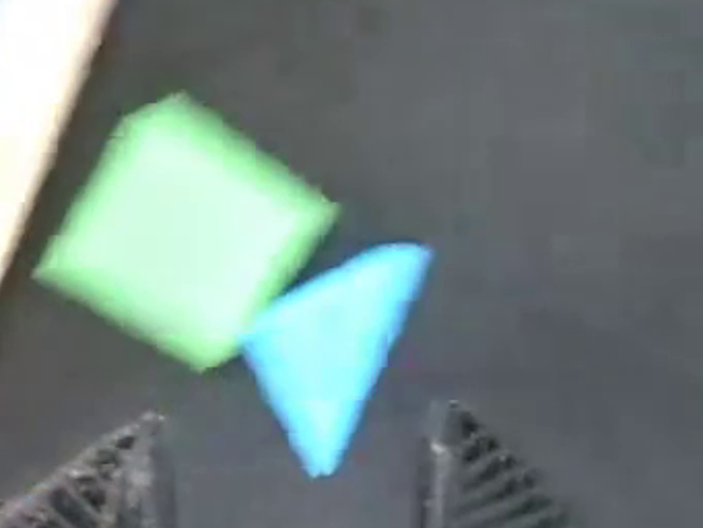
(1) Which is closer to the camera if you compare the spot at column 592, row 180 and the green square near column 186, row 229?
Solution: green square near column 186, row 229
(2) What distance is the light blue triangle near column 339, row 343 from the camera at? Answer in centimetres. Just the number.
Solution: 17.8
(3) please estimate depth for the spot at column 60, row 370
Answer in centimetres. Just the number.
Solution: 17.5
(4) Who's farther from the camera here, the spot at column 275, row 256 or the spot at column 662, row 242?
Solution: spot at column 662, row 242
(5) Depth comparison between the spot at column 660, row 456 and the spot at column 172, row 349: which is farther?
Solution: spot at column 660, row 456
